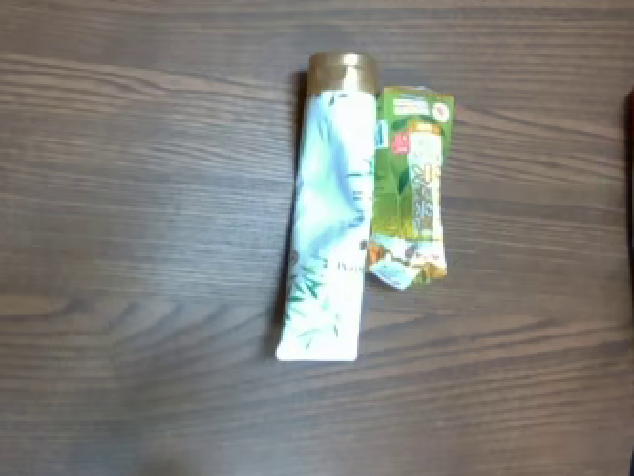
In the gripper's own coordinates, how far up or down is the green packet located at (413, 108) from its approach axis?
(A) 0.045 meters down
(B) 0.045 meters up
A
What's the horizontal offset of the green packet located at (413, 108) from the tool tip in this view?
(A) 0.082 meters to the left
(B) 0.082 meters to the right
B
